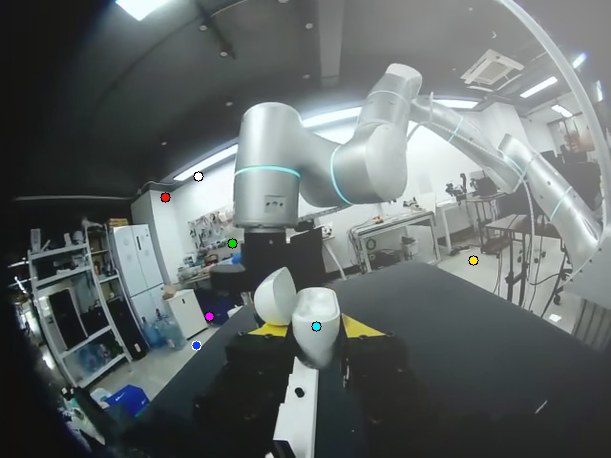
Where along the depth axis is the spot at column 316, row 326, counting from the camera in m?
The spot at column 316, row 326 has a depth from the camera of 0.09 meters.
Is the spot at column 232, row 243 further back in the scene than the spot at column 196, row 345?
yes
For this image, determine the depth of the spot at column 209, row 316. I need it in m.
As far as I can tell, the spot at column 209, row 316 is 2.52 meters from the camera.
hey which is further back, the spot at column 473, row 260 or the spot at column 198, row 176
Of the spot at column 473, row 260 and the spot at column 198, row 176, the more remote from the camera is the spot at column 198, row 176.
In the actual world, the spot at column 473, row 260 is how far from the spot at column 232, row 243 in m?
The estimated distance from the spot at column 232, row 243 to the spot at column 473, row 260 is 3.62 meters.
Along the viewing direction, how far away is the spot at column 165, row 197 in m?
In this image, the depth of the spot at column 165, row 197 is roughly 3.07 meters.
